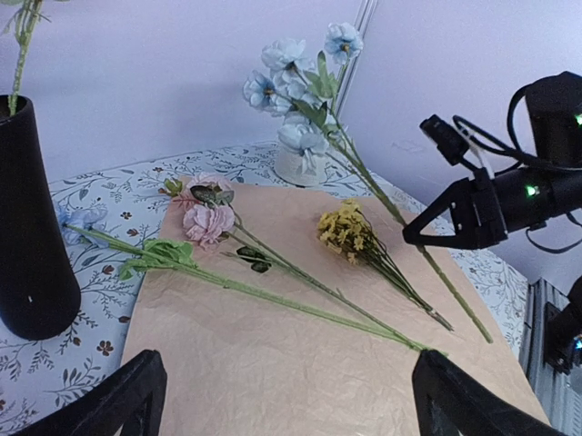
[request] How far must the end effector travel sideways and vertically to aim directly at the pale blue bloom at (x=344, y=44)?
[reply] Right by 60 millimetres, then up by 125 millimetres
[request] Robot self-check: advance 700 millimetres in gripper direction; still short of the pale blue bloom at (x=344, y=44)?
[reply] Nope
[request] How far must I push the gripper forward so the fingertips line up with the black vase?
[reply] 87 millimetres
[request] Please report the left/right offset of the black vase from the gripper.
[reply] Left by 207 millimetres
